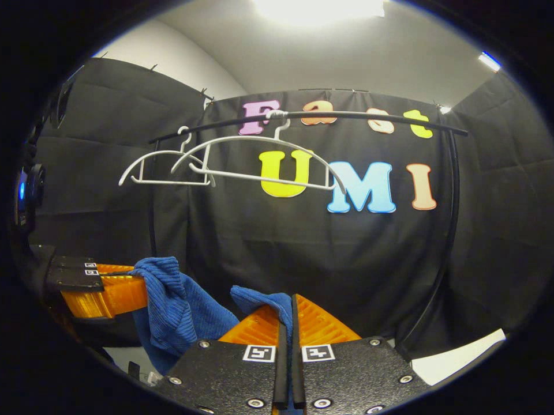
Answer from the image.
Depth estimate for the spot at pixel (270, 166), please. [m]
1.029 m
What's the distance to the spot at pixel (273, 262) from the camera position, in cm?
93.1 cm
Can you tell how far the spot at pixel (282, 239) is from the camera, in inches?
36.8 in
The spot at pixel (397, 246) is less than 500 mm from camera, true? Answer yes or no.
No
